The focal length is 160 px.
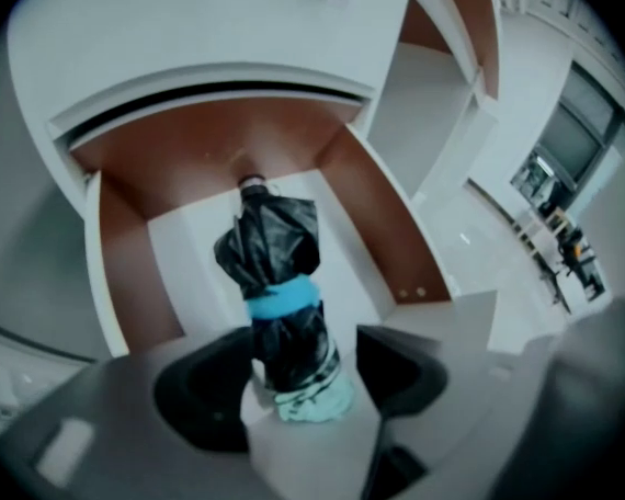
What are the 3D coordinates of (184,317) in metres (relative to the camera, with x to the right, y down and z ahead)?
(-0.137, 0.074, 0.143)

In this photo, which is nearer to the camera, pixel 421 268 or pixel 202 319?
pixel 202 319

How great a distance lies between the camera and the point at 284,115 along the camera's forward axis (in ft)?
0.434

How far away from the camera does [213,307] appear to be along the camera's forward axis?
158 millimetres

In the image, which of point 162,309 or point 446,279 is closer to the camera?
point 162,309

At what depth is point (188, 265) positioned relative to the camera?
0.157 metres

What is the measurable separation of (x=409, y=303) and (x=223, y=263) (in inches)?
10.37

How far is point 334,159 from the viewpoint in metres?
0.231

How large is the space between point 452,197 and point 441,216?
94 millimetres

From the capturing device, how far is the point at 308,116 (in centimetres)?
14.9

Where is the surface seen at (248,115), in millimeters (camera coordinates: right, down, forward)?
(-54, -117, 113)

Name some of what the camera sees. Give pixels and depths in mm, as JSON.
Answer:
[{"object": "drawer", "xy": [385, 218], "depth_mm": 211}]

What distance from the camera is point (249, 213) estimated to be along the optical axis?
0.464 feet

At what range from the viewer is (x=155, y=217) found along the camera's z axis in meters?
0.150

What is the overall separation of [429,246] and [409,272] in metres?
0.052

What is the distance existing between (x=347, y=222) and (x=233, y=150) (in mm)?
188

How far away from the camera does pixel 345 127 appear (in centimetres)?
18.9
